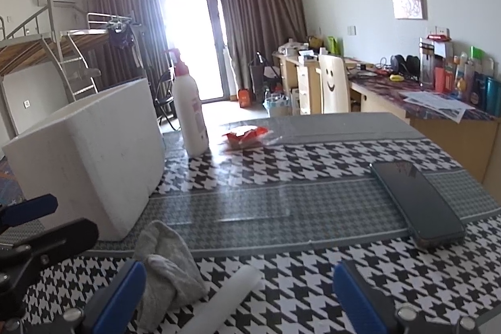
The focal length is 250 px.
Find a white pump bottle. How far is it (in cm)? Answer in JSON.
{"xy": [190, 113], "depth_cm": 39.7}
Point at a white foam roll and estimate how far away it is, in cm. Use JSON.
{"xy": [212, 316], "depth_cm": 17.7}
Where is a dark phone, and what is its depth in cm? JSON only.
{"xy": [417, 202], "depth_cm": 23.5}
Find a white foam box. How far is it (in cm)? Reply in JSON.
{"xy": [89, 158], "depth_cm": 21.7}
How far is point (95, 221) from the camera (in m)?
0.258
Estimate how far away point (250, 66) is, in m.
3.010
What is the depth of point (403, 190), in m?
0.257
